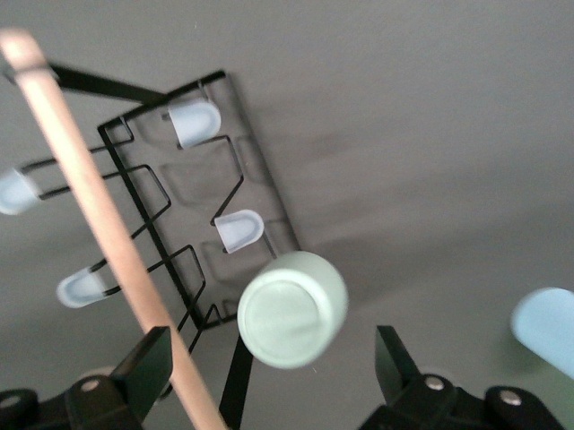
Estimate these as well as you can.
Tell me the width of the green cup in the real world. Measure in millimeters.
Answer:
57 millimetres
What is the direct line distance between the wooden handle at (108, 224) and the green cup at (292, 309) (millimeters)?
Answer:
106 millimetres
